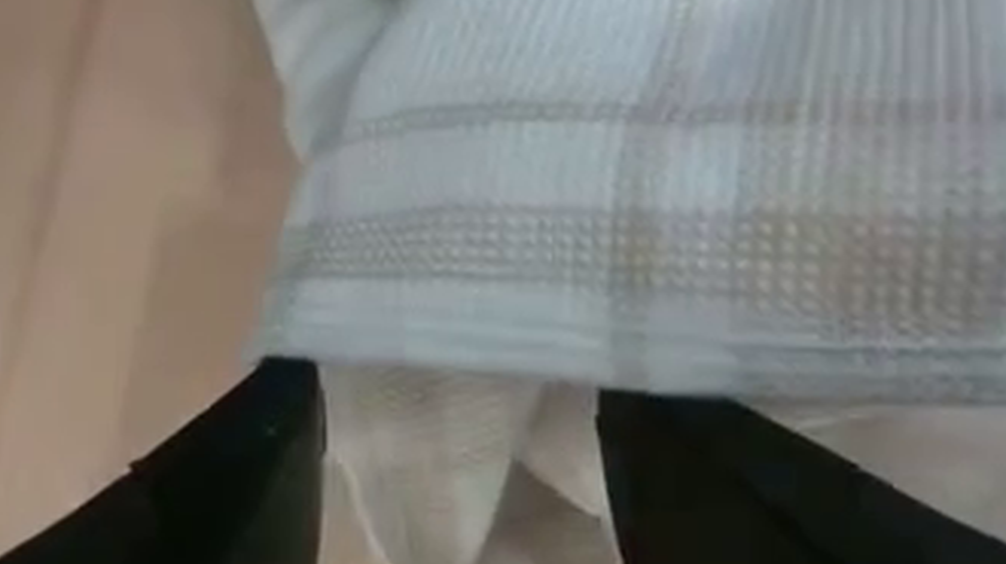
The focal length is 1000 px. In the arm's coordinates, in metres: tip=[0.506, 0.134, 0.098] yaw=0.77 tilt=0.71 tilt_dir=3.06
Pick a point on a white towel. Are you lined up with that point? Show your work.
White towel: pixel (452, 522)
Spot straight below the gripper: (683, 395)
Gap right in the picture ≈ -0.022 m
Gap up in the picture ≈ -0.019 m
Picture right, in the arm's axes = (cos(yaw), sin(yaw)) = (cos(0.77), sin(0.77)) = (0.718, 0.696)
Picture up, in the arm's axes = (-sin(yaw), cos(yaw)) = (-0.696, 0.718)
Move = gap right · picture right + gap up · picture up = -0.022 · (0.718, 0.696) + (-0.019) · (-0.696, 0.718) = (-0.003, -0.029) m
Target = tip + move = (0.506, 0.134) + (-0.003, -0.029) = (0.503, 0.105) m
Distance to move = √((-0.003)² + (-0.029)²) = 0.029 m
Lined up (within 0.02 m)? 0.029 ≥ 0.02, so no
